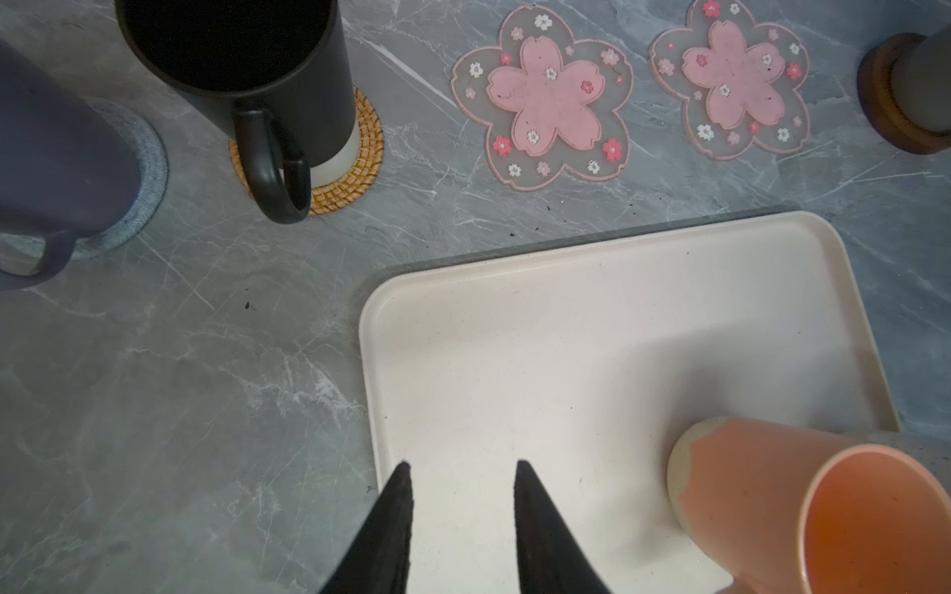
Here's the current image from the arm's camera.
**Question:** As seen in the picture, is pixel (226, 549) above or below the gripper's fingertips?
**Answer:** Below

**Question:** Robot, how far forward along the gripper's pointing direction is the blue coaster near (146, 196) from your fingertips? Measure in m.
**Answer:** Around 0.17 m

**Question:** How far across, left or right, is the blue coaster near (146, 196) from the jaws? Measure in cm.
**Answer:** 21 cm to the left

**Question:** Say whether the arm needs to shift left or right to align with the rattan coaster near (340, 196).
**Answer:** Left

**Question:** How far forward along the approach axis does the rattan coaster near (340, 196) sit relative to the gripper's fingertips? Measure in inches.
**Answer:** Around 7 in

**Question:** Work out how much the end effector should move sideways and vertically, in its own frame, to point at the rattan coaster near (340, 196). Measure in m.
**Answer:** 0.09 m to the left and 0.04 m up

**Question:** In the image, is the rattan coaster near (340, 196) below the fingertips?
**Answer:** No

